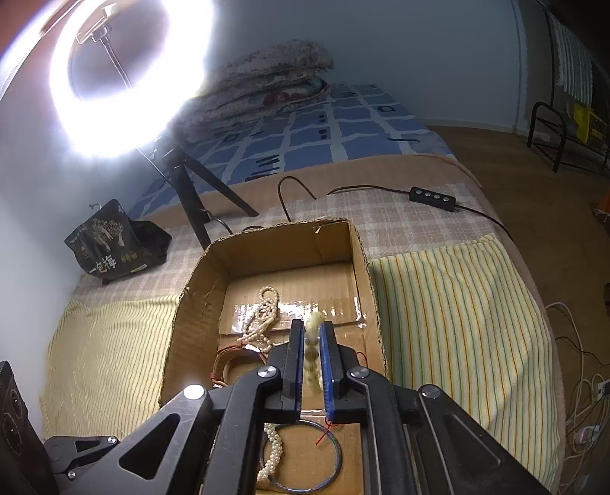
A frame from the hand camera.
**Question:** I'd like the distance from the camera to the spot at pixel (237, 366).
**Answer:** It's roughly 0.212 metres from the lens.

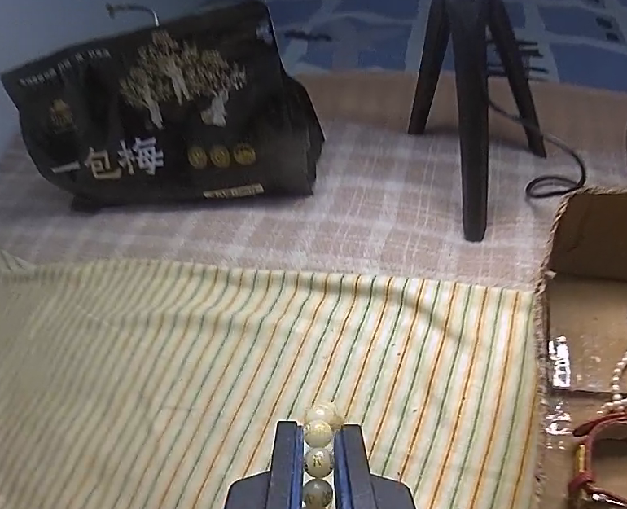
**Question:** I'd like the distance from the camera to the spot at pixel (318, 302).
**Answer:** It's roughly 0.295 metres from the lens.

